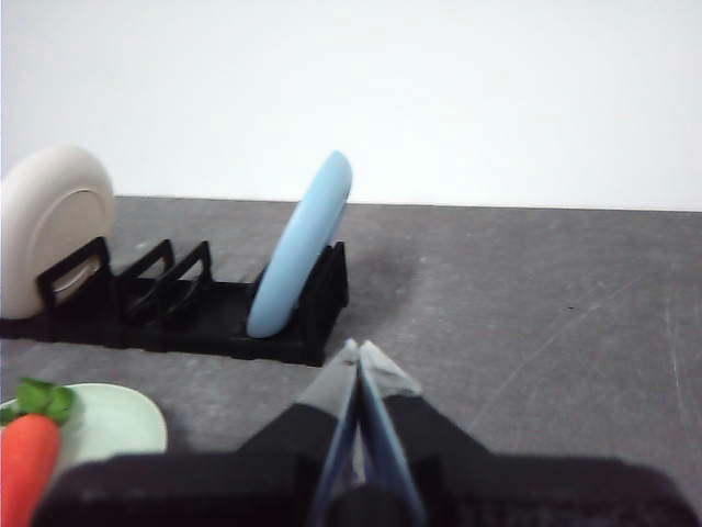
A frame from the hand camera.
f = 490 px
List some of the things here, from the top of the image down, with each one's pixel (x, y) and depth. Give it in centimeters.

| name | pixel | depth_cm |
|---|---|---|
| beige plate | [59, 199] | 48.6 |
| blue plate | [314, 222] | 40.0 |
| black dish rack | [161, 303] | 48.7 |
| light green plate | [105, 421] | 41.9 |
| orange carrot | [30, 444] | 36.5 |

